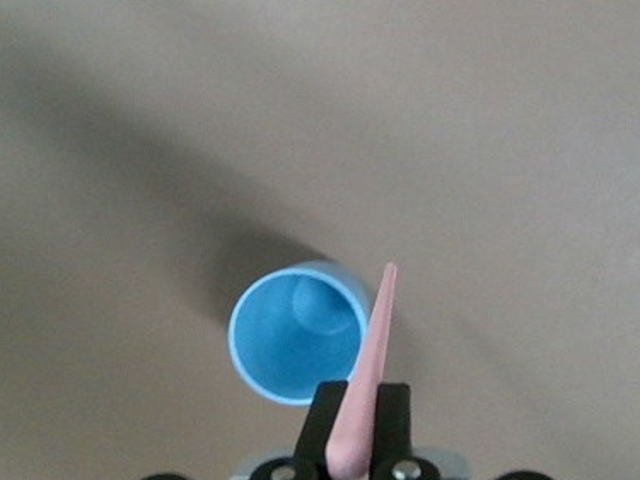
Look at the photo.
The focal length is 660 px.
**How far away does the spot at [29, 296] sit from the point where this was shot? Reply in plain English.**
The depth at the spot at [29, 296] is 52.0 centimeters.

**How far off is the spot at [420, 11] from whoever took this picture? Reply in plain English.**
Looking through the camera, the spot at [420, 11] is about 44.7 centimeters away.

**Length of the straight line joining the spot at [355, 55] and the spot at [477, 386]? Reply in plain English.**
The distance from the spot at [355, 55] to the spot at [477, 386] is 25.0 centimeters.

**Depth reading at the spot at [364, 74]? Reply in plain English.**
The range from the camera to the spot at [364, 74] is 45.9 centimeters.

**depth from camera for the spot at [355, 55]
Reply in plain English.**
Measured from the camera, the spot at [355, 55] is 45.8 centimeters away.

**From where this photo was taken, how far away is the spot at [564, 173]? Reply in plain English.**
The distance between the camera and the spot at [564, 173] comes out to 44.2 centimeters.

**Could you estimate how far the spot at [477, 386] is from the camera? Reply in plain English.**
Looking through the camera, the spot at [477, 386] is about 47.1 centimeters away.

**What is the distance between the camera and the spot at [383, 53]? Reply in plain English.**
From the lens, the spot at [383, 53] is about 45.5 centimeters away.

